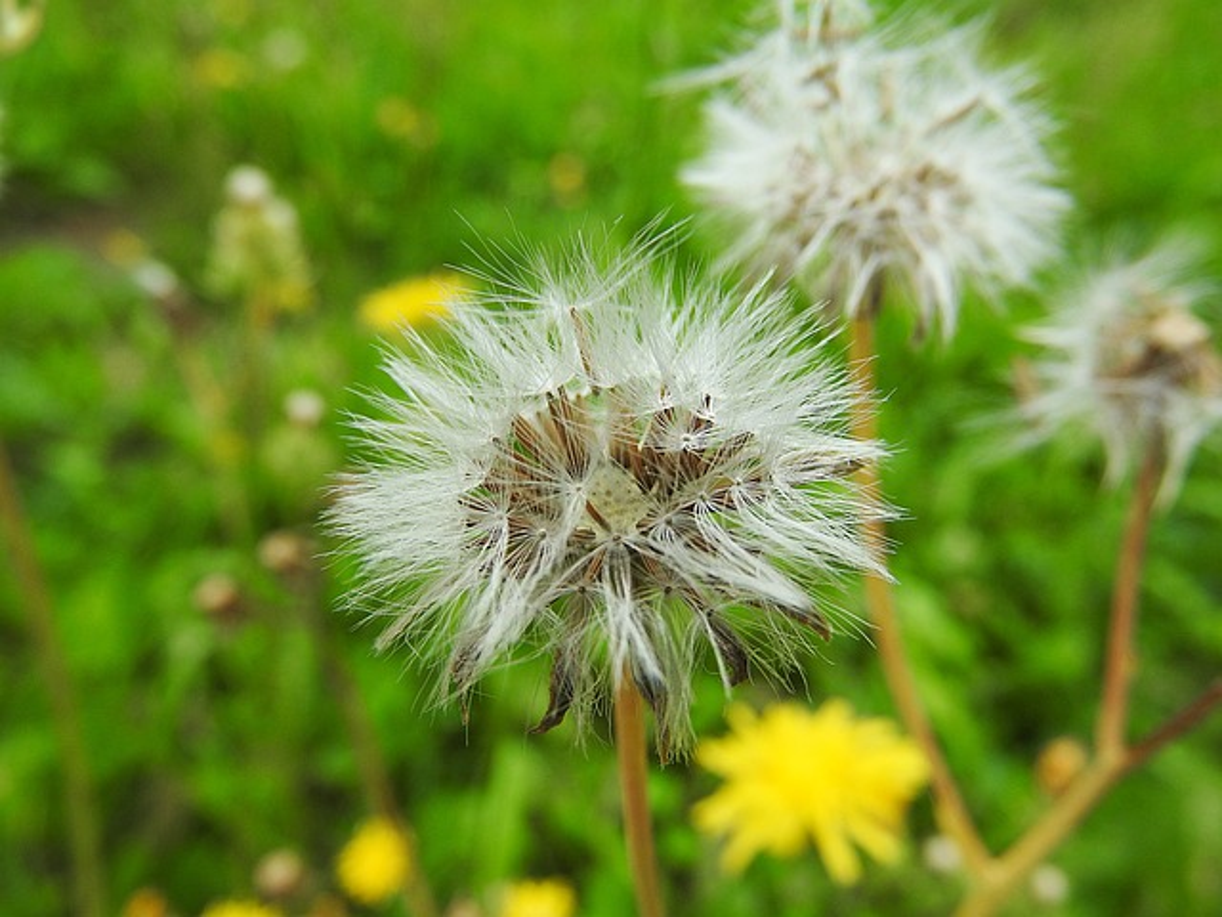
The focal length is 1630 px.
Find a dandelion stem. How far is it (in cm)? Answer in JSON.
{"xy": [890, 623], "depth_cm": 11.9}
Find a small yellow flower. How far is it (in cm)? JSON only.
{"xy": [810, 786], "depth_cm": 15.1}
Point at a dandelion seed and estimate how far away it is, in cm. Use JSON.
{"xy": [611, 486], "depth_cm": 9.5}
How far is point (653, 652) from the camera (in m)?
0.092
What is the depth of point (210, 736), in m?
0.180
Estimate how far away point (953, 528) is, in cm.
19.3
